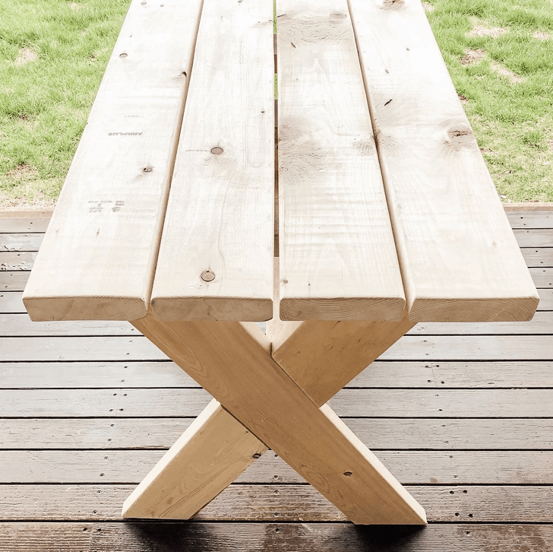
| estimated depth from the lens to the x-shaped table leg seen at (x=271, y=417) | 1.69 m |
